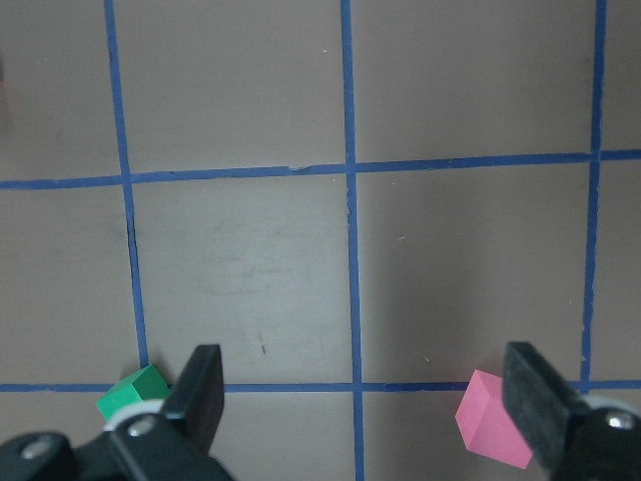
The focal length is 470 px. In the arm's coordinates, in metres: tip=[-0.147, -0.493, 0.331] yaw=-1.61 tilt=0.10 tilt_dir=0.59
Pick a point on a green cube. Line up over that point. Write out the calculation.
Green cube: at (136, 393)
Where the gripper would land: (365, 235)
Offset right in the picture ≈ -0.239 m
Offset up in the picture ≈ -0.158 m
Picture right, in the arm's axes = (cos(yaw), sin(yaw)) = (cos(-1.61), sin(-1.61)) = (-0.039, -0.999)
Picture up, in the arm's axes = (-sin(yaw), cos(yaw)) = (0.999, -0.039)
Move = offset right × picture right + offset up × picture up = -0.239 × (-0.039, -0.999) + (-0.158) × (0.999, -0.039) = (-0.149, 0.245) m
Target = tip + move = (-0.147, -0.493) + (-0.149, 0.245) = (-0.296, -0.248) m
Length of the move = √((-0.149)² + 0.245²) = 0.287 m
Lined up already (within 0.02 m)? 0.287 ≥ 0.02, so no
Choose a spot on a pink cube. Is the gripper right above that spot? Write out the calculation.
Pink cube: at (490, 417)
Where the gripper would land: (365, 235)
Offset right in the picture ≈ 0.117 m
Offset up in the picture ≈ -0.168 m
Picture right, in the arm's axes = (cos(yaw), sin(yaw)) = (cos(-1.61), sin(-1.61)) = (-0.039, -0.999)
Picture up, in the arm's axes = (-sin(yaw), cos(yaw)) = (0.999, -0.039)
Move = offset right × picture right + offset up × picture up = 0.117 × (-0.039, -0.999) + (-0.168) × (0.999, -0.039) = (-0.172, -0.110) m
Target = tip + move = (-0.147, -0.493) + (-0.172, -0.110) = (-0.319, -0.603) m
Length of the move = √((-0.172)² + (-0.110)²) = 0.204 m
Lined up (within 0.02 m)? 0.204 ≥ 0.02, so no
